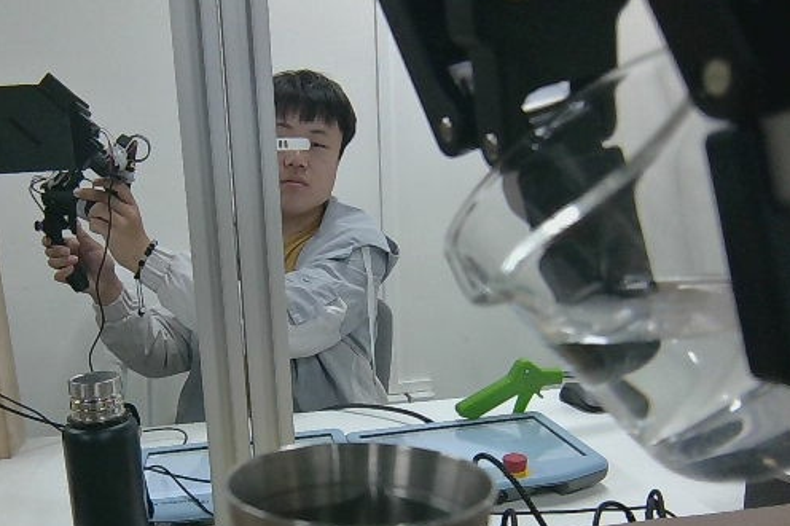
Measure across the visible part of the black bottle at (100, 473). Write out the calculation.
Physical size ≈ 6.6 cm
Endpoints: (68, 477), (141, 469)
Size in pixels = √((141 - 68)² + (477 - 469)²) = 73 px
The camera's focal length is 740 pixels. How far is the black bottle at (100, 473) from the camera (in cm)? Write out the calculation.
Distance = focal length × physical size / size in pixels = 740 × 6.6 / 73 = 66.9 cm
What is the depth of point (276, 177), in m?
0.488
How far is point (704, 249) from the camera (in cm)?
13.6
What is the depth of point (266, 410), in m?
0.524
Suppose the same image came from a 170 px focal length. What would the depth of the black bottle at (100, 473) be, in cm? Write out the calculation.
Distance = focal length × physical size / size in pixels = 170 × 6.6 / 73 = 15.4 cm
